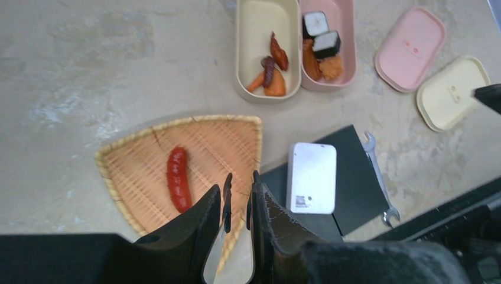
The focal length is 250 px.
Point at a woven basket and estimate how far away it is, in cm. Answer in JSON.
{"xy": [220, 138], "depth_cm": 37.8}
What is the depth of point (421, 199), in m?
0.472
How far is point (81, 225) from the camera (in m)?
0.352
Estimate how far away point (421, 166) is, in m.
0.479
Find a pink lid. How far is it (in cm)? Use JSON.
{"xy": [409, 49], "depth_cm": 49.3}
